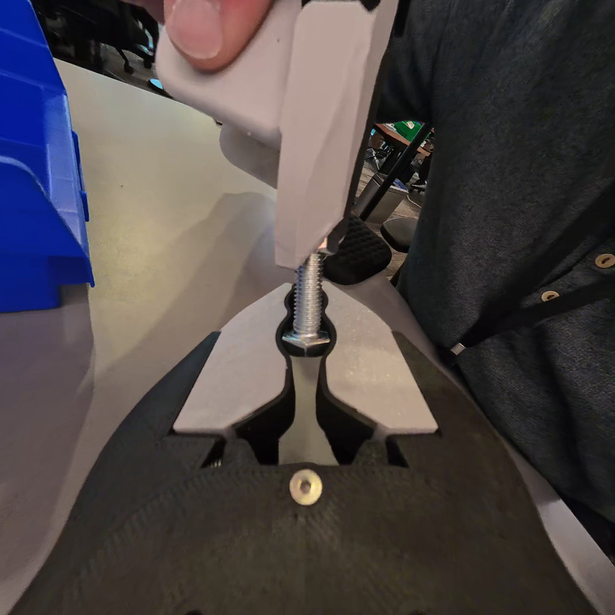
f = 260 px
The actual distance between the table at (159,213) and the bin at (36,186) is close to 16.9 centimetres.
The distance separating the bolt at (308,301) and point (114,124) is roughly 39.6 centimetres.
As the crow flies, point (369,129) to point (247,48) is 3.7 centimetres.
